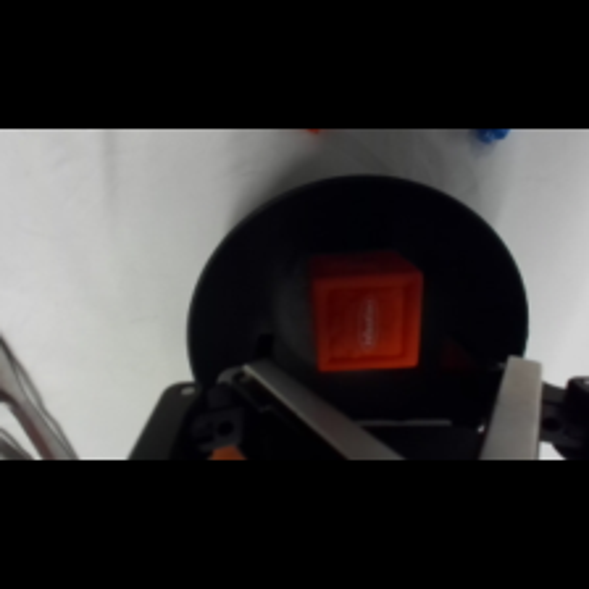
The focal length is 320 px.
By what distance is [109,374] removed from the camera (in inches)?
9.34

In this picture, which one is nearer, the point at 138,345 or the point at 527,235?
the point at 527,235

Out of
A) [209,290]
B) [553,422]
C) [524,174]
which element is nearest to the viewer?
[553,422]

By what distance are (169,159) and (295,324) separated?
13.1 centimetres

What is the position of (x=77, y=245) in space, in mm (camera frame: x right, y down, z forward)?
(-142, -34, 207)

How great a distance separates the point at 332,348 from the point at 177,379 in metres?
0.129

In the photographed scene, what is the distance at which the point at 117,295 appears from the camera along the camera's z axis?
0.218 m

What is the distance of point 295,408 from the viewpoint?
88 mm

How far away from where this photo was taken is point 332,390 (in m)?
0.228

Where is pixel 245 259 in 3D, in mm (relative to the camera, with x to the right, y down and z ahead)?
(-27, -22, 174)

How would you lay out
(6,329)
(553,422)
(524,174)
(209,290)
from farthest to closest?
(6,329) → (524,174) → (209,290) → (553,422)

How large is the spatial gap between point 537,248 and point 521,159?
0.193 ft

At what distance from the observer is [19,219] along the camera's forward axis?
20.1cm

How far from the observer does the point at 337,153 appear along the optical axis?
0.625 feet

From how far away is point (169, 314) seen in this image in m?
0.222

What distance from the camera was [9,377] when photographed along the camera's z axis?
0.229m

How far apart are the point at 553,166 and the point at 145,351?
11.56 inches

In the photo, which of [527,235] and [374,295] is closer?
[374,295]

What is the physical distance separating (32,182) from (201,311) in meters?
0.141

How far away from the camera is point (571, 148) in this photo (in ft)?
0.624

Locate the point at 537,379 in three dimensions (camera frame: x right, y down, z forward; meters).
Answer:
(0.076, 0.026, 0.100)

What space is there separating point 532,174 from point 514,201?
0.017 metres

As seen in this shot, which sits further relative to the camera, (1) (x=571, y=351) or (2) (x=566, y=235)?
(1) (x=571, y=351)
